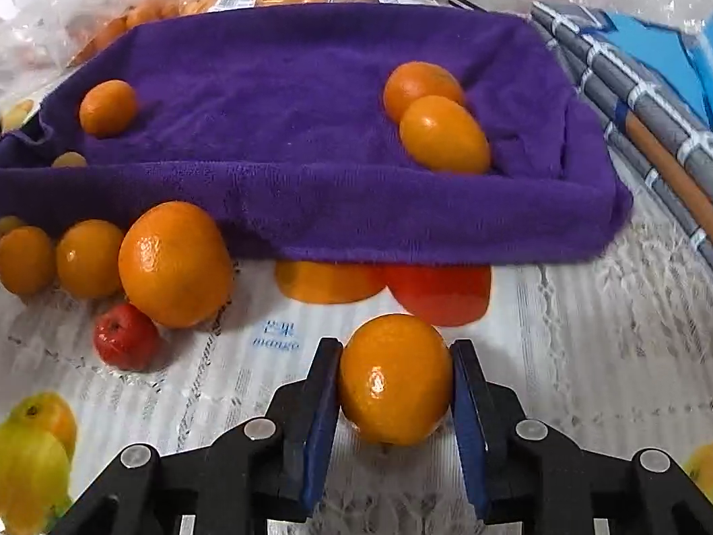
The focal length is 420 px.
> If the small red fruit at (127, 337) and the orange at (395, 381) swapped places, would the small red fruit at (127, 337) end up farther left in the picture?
No
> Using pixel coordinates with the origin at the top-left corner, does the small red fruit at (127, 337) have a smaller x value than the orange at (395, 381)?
Yes
